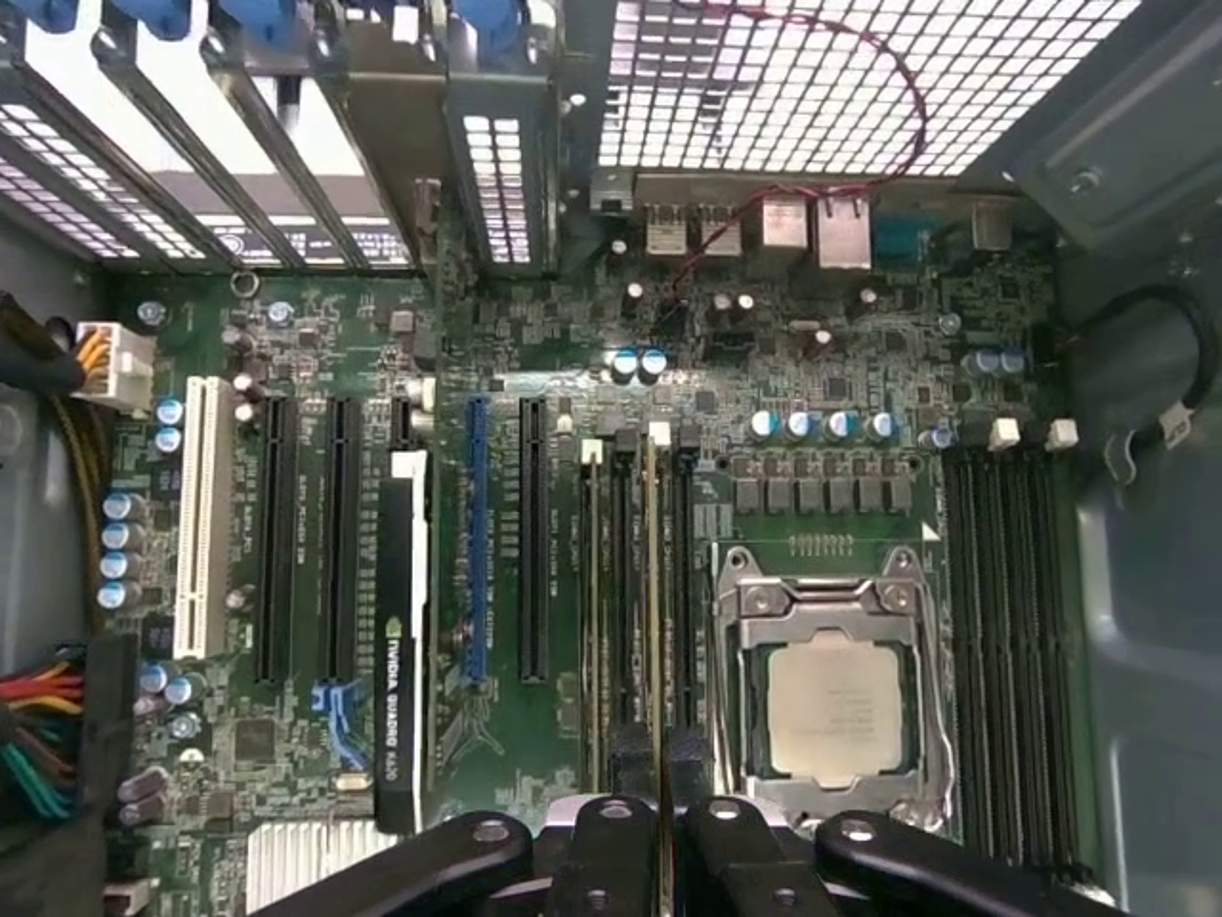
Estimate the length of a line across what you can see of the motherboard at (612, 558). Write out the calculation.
Physical span ≈ 26.6 cm
Opposite edges: (124, 592), (945, 535)
Apparent span = √((945 - 124)² + (592 - 535)²) = 823 px
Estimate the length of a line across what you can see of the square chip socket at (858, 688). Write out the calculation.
Physical span ≈ 7.3 cm
Opposite edges: (718, 688), (940, 688)
Apparent span = 940 - 718 = 222 px
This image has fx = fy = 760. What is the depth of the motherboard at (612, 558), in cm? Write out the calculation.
Depth = focal length × physical span / apparent span = 760 × 26.6 / 823 = 24.6 cm
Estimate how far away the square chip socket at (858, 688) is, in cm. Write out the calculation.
Depth = focal length × physical span / apparent span = 760 × 7.3 / 222 = 25.0 cm
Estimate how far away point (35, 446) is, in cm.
21.3
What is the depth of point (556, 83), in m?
0.153
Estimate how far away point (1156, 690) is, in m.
0.229
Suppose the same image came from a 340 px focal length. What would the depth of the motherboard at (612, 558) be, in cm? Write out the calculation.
Depth = focal length × physical span / apparent span = 340 × 26.6 / 823 = 11.0 cm
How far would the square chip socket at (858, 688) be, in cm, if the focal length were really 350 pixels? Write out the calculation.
Depth = focal length × physical span / apparent span = 350 × 7.3 / 222 = 11.5 cm
